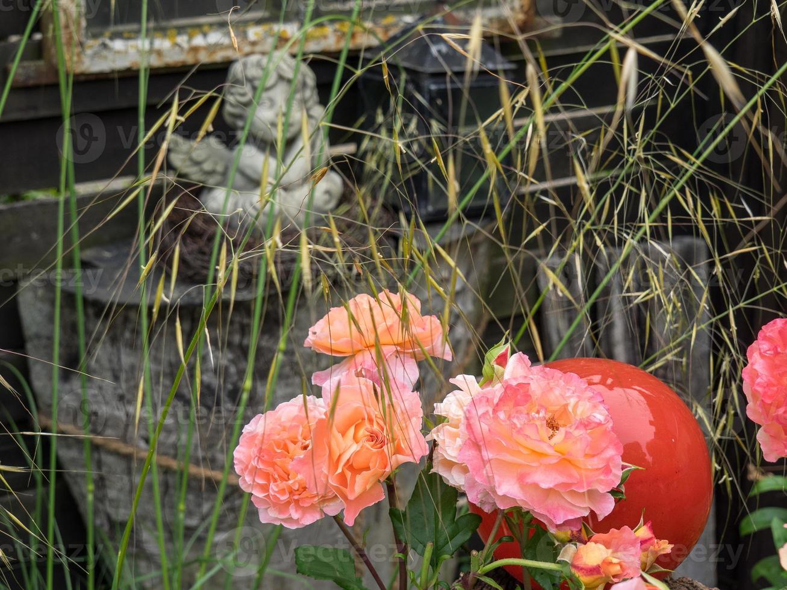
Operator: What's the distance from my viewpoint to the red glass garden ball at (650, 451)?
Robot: In this image, the depth of the red glass garden ball at (650, 451) is roughly 756 mm.
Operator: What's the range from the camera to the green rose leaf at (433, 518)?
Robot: The camera is separated from the green rose leaf at (433, 518) by 689 mm.
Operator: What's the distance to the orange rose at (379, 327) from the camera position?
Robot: From the look of it, the orange rose at (379, 327) is 692 mm from the camera.
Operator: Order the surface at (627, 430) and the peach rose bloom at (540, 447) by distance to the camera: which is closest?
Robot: In the depth comparison of the surface at (627, 430) and the peach rose bloom at (540, 447), the closer one is the peach rose bloom at (540, 447).
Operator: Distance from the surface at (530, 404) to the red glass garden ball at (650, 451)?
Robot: The real-world distance between the red glass garden ball at (650, 451) and the surface at (530, 404) is approximately 139 mm.
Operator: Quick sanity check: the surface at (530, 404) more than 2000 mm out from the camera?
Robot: no
